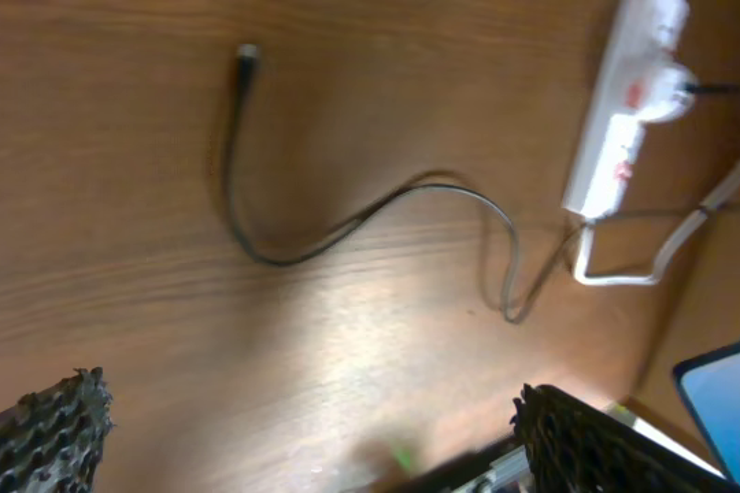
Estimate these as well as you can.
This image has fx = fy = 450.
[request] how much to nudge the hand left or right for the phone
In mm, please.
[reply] 194 mm right
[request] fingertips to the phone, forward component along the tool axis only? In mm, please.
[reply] 95 mm
